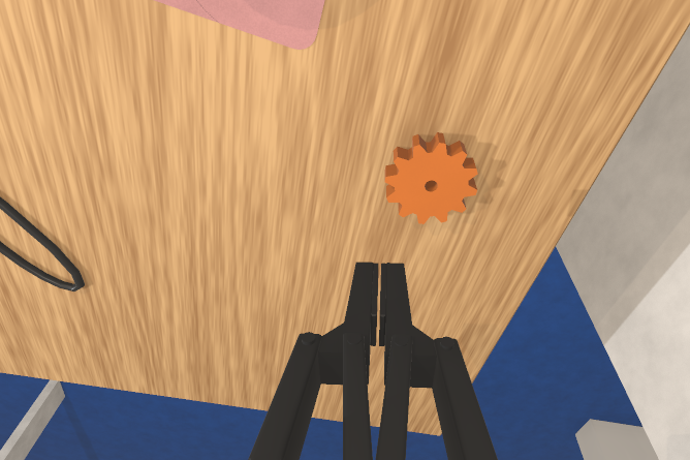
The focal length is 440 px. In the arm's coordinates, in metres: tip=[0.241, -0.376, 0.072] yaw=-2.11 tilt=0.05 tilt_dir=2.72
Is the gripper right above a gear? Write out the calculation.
Gear: at (431, 167)
Going straight down, the gripper lands at: (381, 181)
Offset right in the picture: about 0.027 m
Offset up in the picture: about 0.016 m
Picture right, in the arm's axes = (cos(yaw), sin(yaw)) = (cos(-2.11), sin(-2.11)) = (-0.513, -0.858)
Picture up, in the arm's axes = (-sin(yaw), cos(yaw)) = (0.858, -0.513)
Move = offset right * picture right + offset up * picture up = 0.027 * (-0.513, -0.858) + 0.016 * (0.858, -0.513) = (0.000, -0.031) m
Target = tip + move = (0.241, -0.376) + (0.000, -0.031) = (0.241, -0.407) m
Length of the move = sqrt(0.000^2 + (-0.031)^2) = 0.031 m
Lined up (within 0.02 m)? 0.031 >= 0.02, so no
